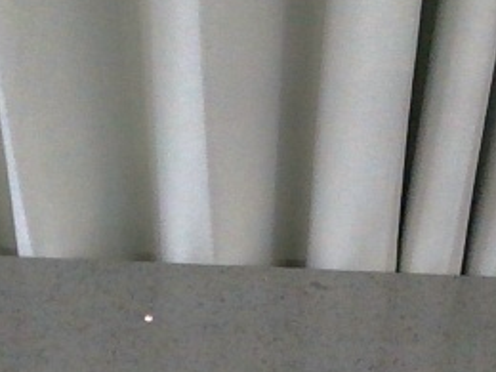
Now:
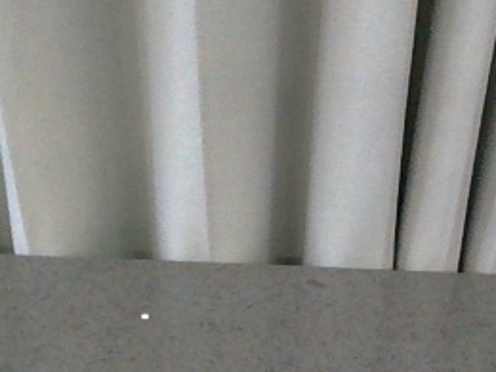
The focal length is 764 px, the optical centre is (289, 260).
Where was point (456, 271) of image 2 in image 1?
[459, 274]
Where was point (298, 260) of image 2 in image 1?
[301, 262]
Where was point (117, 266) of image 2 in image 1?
[120, 268]
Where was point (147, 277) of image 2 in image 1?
[151, 279]
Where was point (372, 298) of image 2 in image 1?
[376, 300]
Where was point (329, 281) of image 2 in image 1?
[332, 283]
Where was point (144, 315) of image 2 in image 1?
[147, 317]
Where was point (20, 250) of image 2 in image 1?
[23, 252]
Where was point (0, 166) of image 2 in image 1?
[5, 168]
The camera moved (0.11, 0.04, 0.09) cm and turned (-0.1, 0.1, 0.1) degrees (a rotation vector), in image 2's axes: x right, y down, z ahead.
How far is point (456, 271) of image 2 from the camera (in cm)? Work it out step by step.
Same point in image 1: (459, 274)
Lens distortion: small
Corrected for the turn = (459, 274) rotated by (0.1, -0.1, -0.1) degrees = (458, 272)
Parallax in x = 458 - 456 = 2 px, too small to triangulate
Depth by eye ≈ 66.9 cm
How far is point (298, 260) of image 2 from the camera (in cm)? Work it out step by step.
Same point in image 1: (301, 262)
Lens distortion: small
Corrected for the turn = (301, 262) rotated by (0.1, -0.1, -0.1) degrees = (300, 261)
Parallax in x = 300 - 298 = 2 px, too small to triangulate
Depth by eye ≈ 70.2 cm
